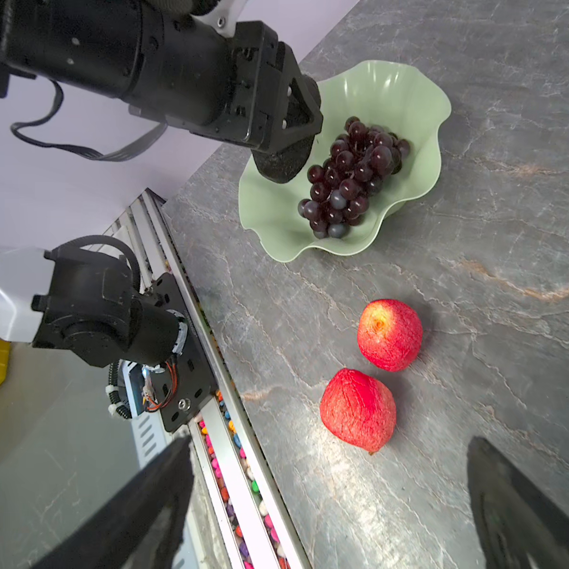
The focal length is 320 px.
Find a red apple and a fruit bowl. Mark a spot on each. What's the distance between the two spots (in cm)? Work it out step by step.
Red apple: at (391, 323), depth ≈ 24.1 cm
Fruit bowl: at (381, 91), depth ≈ 34.8 cm
Difference across the image ≈ 22.0 cm
Depth difference = 34.8 - 24.1 = 10.7 cm
Straight-line distance = √(difference across the image² + depth difference²) = √(22.0² + 10.7²) = 24.5 cm
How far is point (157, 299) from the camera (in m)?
0.426
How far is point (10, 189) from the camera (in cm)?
49.4
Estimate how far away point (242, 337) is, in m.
0.361
